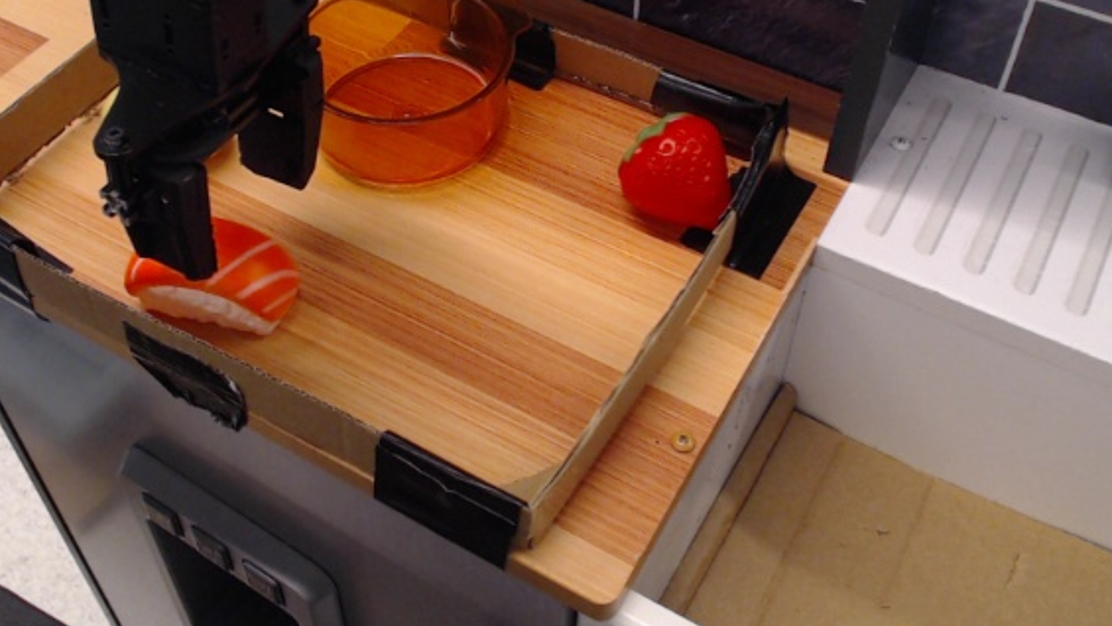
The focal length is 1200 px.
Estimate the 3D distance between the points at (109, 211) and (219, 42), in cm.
6.1
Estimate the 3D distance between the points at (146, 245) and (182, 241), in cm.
2.8
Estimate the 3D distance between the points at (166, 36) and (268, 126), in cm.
7.2
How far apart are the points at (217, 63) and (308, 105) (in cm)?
5.9
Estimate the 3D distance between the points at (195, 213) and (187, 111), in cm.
3.4
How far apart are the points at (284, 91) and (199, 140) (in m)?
0.041
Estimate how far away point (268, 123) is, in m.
0.420
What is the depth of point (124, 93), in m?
0.358
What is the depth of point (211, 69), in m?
0.356
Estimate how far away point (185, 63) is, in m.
0.359
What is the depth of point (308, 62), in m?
0.404
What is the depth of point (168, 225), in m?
0.365
